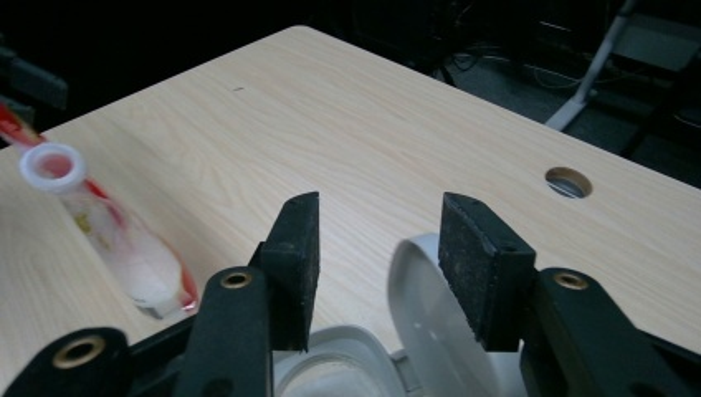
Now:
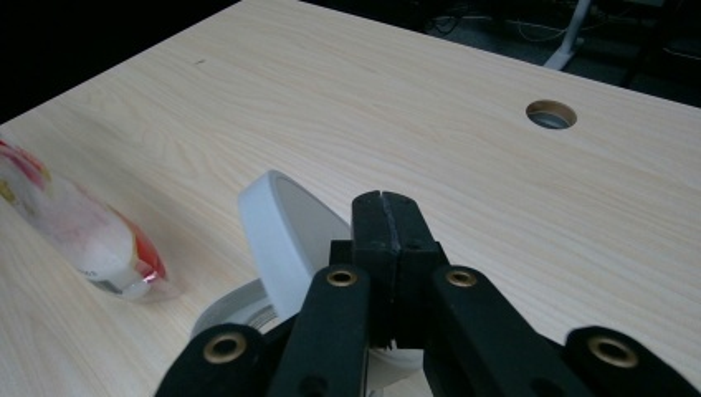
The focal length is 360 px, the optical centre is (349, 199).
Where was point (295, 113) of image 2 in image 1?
[327, 152]
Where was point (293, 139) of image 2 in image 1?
[324, 179]
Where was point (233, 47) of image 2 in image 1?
[271, 78]
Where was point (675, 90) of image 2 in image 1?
[682, 150]
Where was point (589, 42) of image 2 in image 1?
[602, 94]
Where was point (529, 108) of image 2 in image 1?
[548, 173]
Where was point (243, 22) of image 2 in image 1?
[282, 53]
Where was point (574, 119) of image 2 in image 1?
[590, 190]
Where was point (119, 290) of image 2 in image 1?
[161, 316]
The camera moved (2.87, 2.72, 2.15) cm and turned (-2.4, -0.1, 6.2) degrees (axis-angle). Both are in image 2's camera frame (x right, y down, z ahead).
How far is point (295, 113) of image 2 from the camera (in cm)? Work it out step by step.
Match in image 1: (327, 152)
Lens distortion: small
With the camera's turn undone = (327, 152) rotated by (2.4, 0.1, -6.2) degrees = (322, 139)
Disparity in x = 322 - 295 = 27 px
Pixels from centre = 322 - 349 = -27 px
Depth = (focal length × move right - pixels from centre × move ahead) / disparity = (360 × 2.87 - (-27) × 2.15) / 27 = (1033.2 - (-58.05)) / 27 = 1091.25 / 27 = 40.4 cm
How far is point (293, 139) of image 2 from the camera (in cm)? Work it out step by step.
Match in image 1: (324, 179)
Lens distortion: small
With the camera's turn undone = (324, 179) rotated by (2.4, 0.1, -6.2) degrees = (322, 167)
Disparity in x = 322 - 293 = 29 px
Pixels from centre = 322 - 349 = -27 px
Depth = (focal length × move right - pixels from centre × move ahead) / disparity = (360 × 2.87 - (-27) × 2.15) / 29 = (1033.2 - (-58.05)) / 29 = 1091.25 / 29 = 37.6 cm
